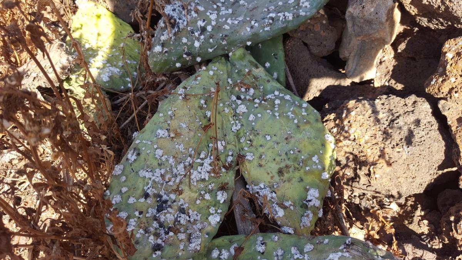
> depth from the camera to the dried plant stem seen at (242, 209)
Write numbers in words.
Seven hundred ninety-five millimetres
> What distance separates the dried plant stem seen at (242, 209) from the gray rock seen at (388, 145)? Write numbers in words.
Two hundred forty-two millimetres
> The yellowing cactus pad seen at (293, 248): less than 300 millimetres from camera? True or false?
False
